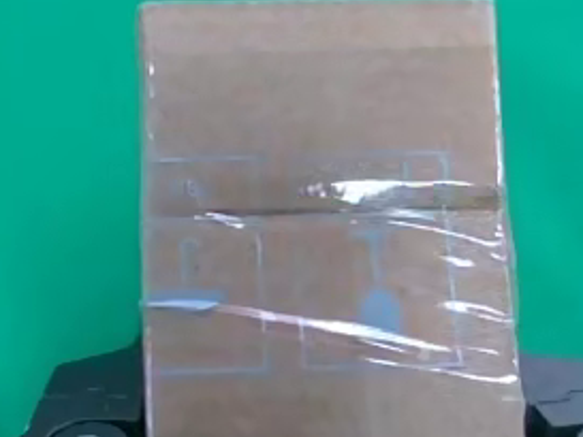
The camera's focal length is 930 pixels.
Estimate the camera's range to the box @ [325, 322]. Roughly is fine.
13cm

What's the camera's distance to the spot at [289, 389]? Roughly is fine.
13cm

What distance is the spot at [291, 203] from the camera at? Roughly is fine.
13cm

How far is the spot at [492, 386] from the spot at [302, 278]? Roughly is fine.
3cm

In this picture, how far from the camera is the spot at [302, 278]? Roughly is fine.
13cm

Quick one: depth of the spot at [206, 301]? Roughly is fine.
13cm

